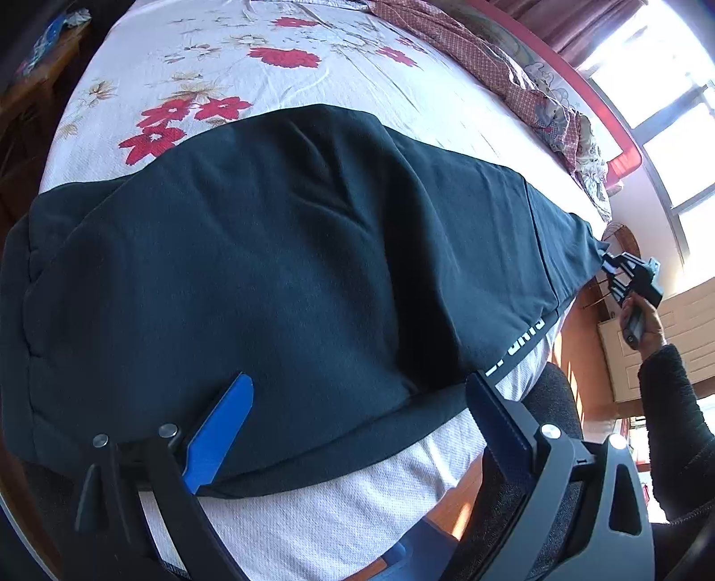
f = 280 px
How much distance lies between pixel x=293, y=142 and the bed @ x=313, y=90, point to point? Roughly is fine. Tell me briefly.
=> ~17 cm
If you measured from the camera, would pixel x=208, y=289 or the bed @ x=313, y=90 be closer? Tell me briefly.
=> Pixel x=208, y=289 is in front.
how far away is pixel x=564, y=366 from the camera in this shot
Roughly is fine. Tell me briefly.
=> Somewhere near 119 cm.
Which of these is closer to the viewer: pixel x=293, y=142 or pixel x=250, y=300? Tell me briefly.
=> Should be pixel x=250, y=300.
